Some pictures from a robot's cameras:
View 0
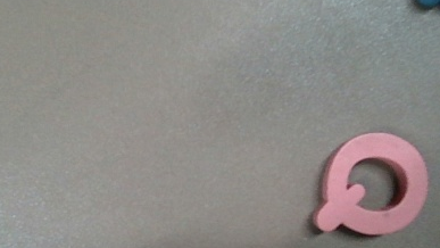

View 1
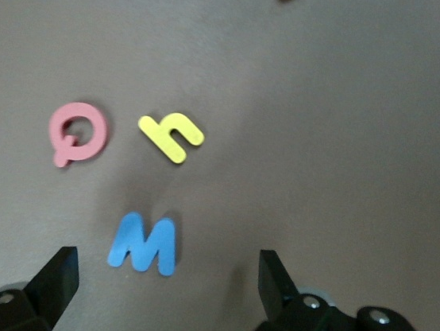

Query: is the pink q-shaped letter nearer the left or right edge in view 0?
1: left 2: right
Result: 2
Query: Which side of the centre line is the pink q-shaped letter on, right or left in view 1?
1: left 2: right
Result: 1
